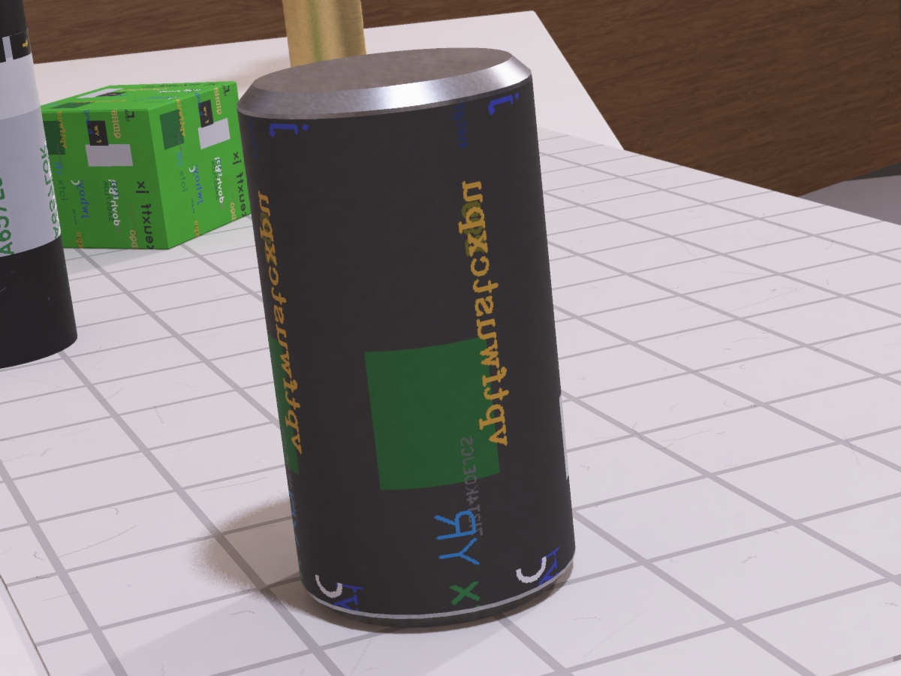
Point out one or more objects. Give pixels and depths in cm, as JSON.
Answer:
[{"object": "box", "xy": [146, 164], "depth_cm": 82.8}]

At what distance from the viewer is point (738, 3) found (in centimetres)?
484.4

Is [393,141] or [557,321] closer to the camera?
[393,141]

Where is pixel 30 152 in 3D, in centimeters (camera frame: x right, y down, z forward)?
(-14.9, -6.6, 66.9)

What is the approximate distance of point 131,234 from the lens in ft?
2.765

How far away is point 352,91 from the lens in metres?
0.391

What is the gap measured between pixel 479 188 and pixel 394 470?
6.4 centimetres

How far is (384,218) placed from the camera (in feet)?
1.294

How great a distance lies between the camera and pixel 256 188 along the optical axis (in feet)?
1.348

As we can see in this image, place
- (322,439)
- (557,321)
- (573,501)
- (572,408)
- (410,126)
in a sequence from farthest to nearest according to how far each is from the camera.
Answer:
(557,321), (572,408), (573,501), (322,439), (410,126)

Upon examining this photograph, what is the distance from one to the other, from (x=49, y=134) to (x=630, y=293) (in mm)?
305

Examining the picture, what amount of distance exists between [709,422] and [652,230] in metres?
0.246

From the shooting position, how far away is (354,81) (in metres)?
0.403

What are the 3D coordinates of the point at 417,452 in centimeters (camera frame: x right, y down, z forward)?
(-0.7, 2.5, 40.8)

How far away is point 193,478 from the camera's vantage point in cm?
53.8

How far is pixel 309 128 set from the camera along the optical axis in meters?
0.393

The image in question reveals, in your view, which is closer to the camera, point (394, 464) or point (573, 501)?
point (394, 464)

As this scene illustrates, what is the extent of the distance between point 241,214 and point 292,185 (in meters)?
0.492
